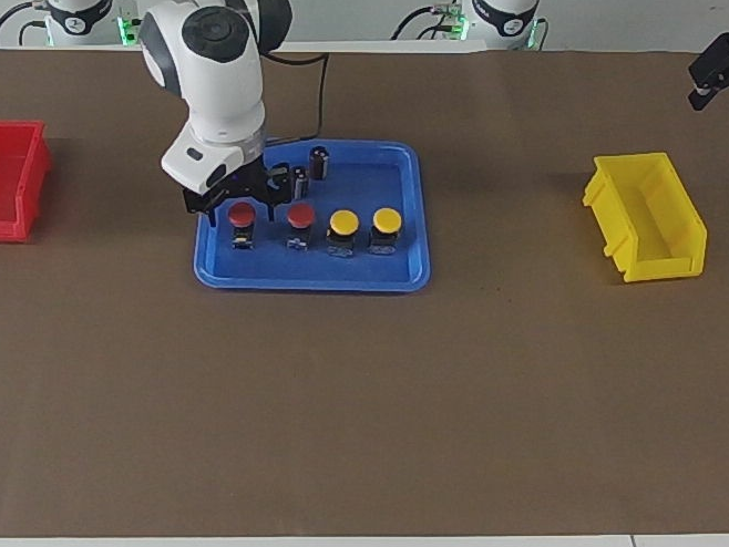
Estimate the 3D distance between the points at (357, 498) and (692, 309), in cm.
54.8
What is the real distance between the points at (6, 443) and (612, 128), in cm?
103.1
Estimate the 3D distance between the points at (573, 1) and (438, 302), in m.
1.386
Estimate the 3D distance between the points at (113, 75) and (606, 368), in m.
0.906
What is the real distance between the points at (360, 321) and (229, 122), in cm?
36.6
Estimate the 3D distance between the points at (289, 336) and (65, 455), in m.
0.315
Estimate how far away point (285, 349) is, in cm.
91.6
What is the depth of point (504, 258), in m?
1.002
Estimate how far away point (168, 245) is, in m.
1.003
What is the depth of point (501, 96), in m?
1.182
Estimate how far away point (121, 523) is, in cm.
78.9
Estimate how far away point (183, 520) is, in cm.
79.0
